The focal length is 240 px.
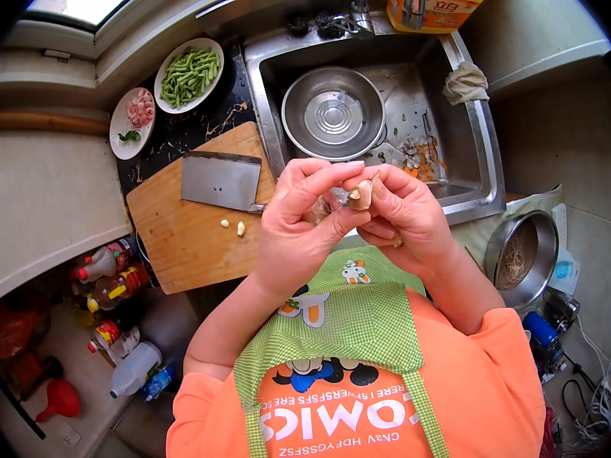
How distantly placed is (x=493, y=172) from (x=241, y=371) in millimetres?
647

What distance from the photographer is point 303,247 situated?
181 millimetres

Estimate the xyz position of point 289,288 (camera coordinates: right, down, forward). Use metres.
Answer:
(-0.014, 0.052, 0.199)

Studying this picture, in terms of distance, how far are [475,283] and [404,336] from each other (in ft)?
0.342

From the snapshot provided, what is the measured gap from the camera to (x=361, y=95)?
22.81 inches

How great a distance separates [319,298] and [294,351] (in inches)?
4.19

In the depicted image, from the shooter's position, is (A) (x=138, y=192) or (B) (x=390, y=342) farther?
(A) (x=138, y=192)

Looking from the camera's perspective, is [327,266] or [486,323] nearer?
[486,323]

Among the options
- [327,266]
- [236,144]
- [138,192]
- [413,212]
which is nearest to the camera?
[413,212]

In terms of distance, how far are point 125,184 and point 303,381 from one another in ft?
2.227

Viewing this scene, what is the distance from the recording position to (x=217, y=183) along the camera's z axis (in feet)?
1.538

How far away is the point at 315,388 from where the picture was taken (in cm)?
17.9

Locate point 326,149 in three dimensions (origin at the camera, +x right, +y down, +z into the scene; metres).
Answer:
(0.058, -0.222, 0.627)

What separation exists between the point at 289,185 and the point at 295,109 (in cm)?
50.4

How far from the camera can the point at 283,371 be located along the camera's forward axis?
0.198 meters

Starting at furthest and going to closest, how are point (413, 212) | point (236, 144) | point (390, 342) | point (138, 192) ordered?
point (138, 192) → point (236, 144) → point (390, 342) → point (413, 212)

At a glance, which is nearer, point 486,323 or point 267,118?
point 486,323

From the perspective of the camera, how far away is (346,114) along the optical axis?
639mm

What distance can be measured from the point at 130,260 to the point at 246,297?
54.4 centimetres

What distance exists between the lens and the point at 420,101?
59.6 cm

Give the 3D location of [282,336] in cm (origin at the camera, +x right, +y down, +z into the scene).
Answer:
(-2.1, 9.8, 19.9)

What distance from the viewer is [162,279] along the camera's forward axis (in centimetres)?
56.5

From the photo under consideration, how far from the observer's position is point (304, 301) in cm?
28.2
